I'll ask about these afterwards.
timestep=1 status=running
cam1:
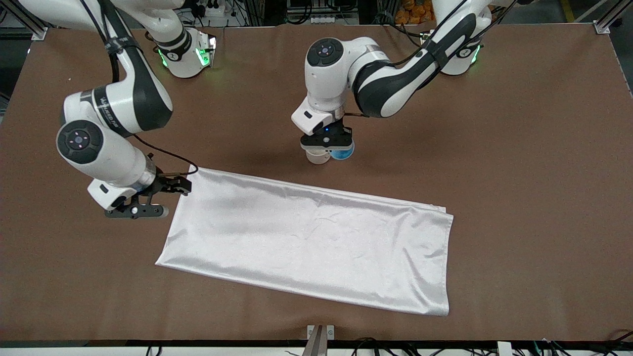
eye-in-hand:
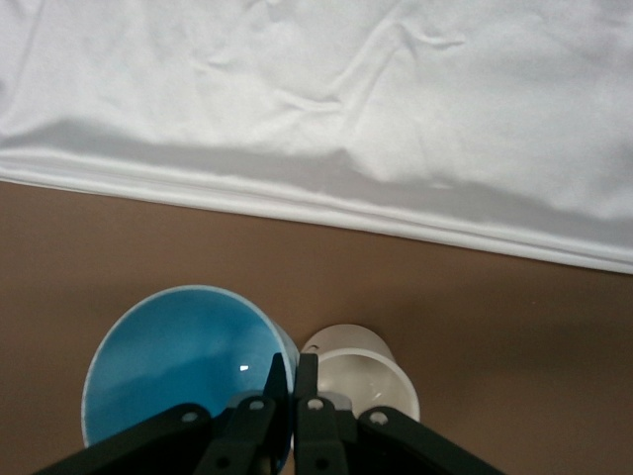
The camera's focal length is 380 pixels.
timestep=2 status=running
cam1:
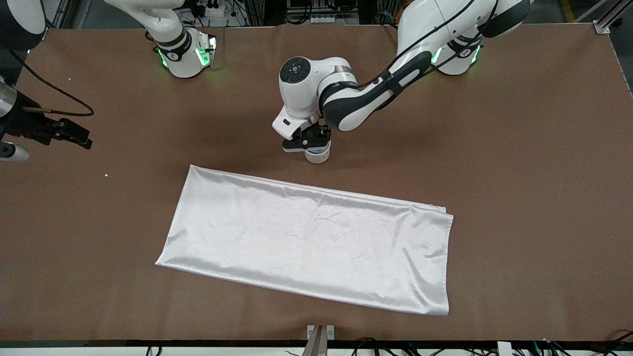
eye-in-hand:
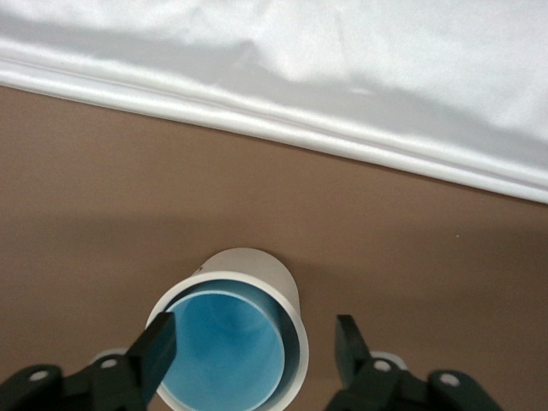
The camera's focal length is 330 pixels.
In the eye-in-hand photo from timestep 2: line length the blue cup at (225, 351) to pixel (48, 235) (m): 0.174
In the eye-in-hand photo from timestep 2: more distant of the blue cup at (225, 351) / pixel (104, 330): pixel (104, 330)
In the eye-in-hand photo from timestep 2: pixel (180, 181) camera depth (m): 0.259
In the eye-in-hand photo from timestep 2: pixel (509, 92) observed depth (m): 0.238
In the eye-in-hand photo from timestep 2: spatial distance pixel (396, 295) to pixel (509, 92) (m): 0.172
